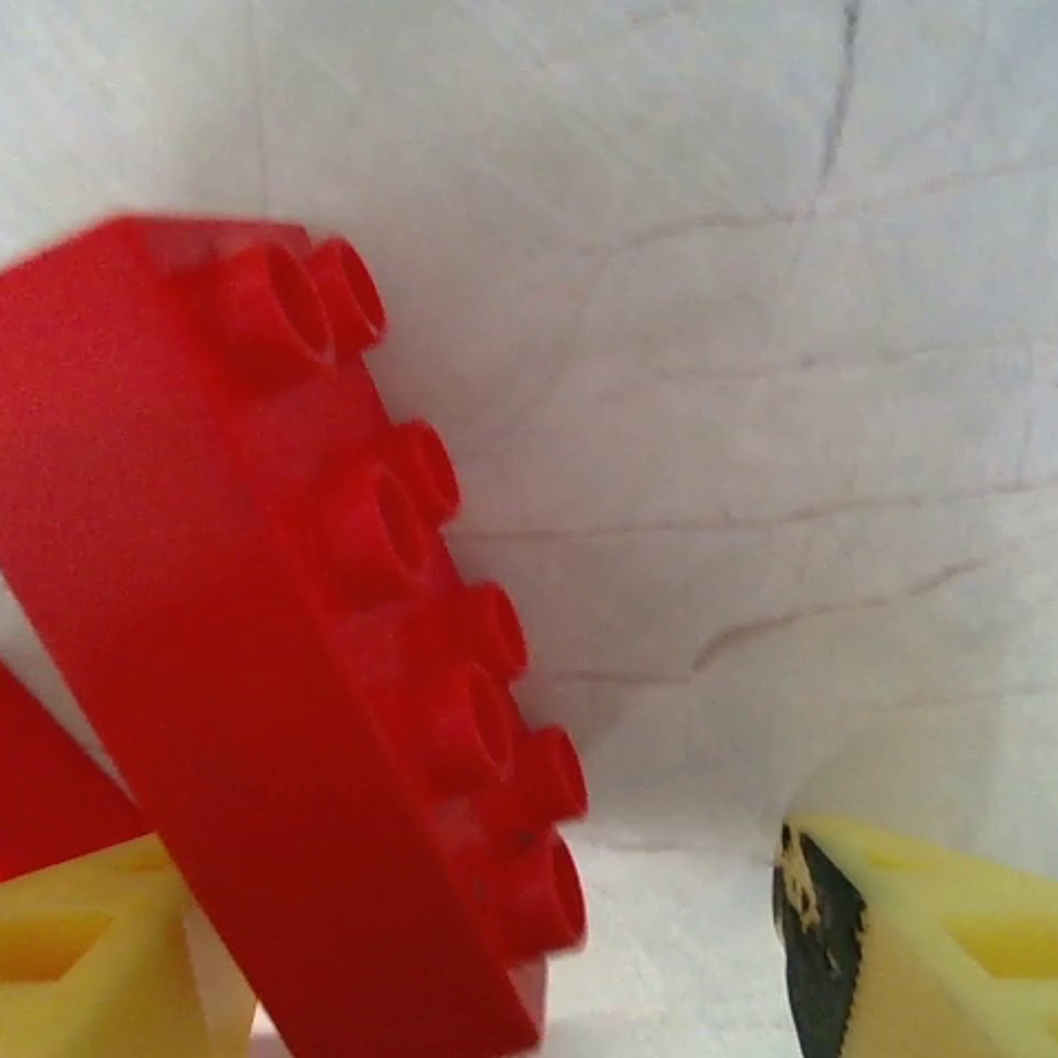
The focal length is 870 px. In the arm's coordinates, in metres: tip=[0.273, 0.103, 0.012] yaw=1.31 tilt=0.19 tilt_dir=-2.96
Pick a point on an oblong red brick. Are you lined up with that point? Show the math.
Oblong red brick: pixel (254, 598)
Where the gripper would land: (523, 842)
Gap right in the picture ≈ -0.014 m
Gap up in the picture ≈ 0.041 m
Picture right, in the arm's axes = (cos(yaw), sin(yaw)) = (cos(1.31), sin(1.31)) = (0.258, 0.966)
Picture up, in the arm's axes = (-sin(yaw), cos(yaw)) = (-0.966, 0.258)
Move = gap right * picture right + gap up * picture up = -0.014 * (0.258, 0.966) + 0.041 * (-0.966, 0.258) = (-0.043, -0.003) m
Target = tip + move = (0.273, 0.103) + (-0.043, -0.003) = (0.230, 0.100) m
Length of the move = sqrt((-0.043)^2 + (-0.003)^2) = 0.043 m
Lined up (within 0.02 m)? 0.043 >= 0.02, so no
